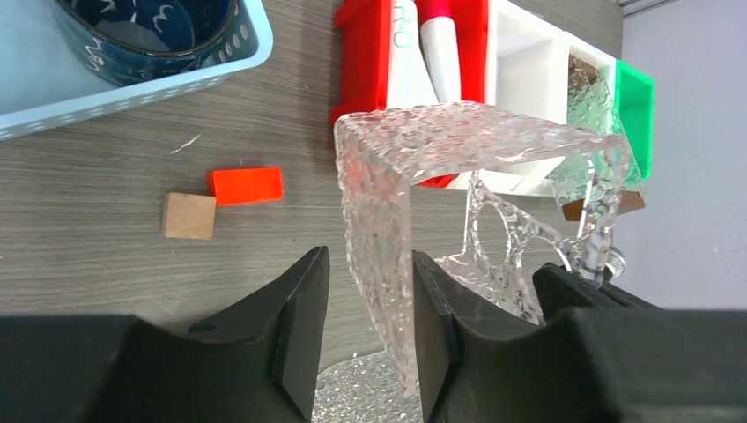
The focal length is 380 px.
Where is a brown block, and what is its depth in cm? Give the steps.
Location: (188, 224)
Endpoints: (186, 238), (191, 194)
Apparent size = √((191 − 186)² + (238 − 194)²) = 44 px
True size ≈ 3.0 cm
Distance = focal length × true size ÷ apparent size = 380 × 3.0 ÷ 44 = 25.9 cm
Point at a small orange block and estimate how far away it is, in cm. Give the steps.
Location: (237, 185)
Endpoints: (209, 188), (282, 184)
Apparent size = √((282 − 209)² + (188 − 184)²) = 73 px
True size ≈ 5.3 cm
Distance = focal length × true size ÷ apparent size = 380 × 5.3 ÷ 73 = 27.6 cm
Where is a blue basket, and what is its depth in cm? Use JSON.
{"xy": [37, 94], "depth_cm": 23.2}
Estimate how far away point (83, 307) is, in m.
0.250
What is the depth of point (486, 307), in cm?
8.9
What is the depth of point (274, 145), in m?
0.319
